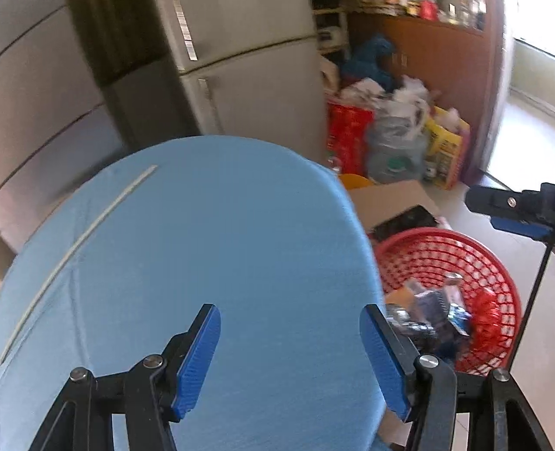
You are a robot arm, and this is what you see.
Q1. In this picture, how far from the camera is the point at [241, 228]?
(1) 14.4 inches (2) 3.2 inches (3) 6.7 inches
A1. 1

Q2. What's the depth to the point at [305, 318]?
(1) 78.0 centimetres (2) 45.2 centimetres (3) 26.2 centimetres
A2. 3

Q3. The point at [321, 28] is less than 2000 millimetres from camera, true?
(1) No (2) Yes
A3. 2

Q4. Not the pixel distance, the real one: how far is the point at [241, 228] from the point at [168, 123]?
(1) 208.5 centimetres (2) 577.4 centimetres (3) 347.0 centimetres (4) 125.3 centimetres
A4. 4

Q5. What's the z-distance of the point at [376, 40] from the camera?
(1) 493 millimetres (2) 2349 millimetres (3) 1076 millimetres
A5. 3

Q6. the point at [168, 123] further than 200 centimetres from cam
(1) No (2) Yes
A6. 1

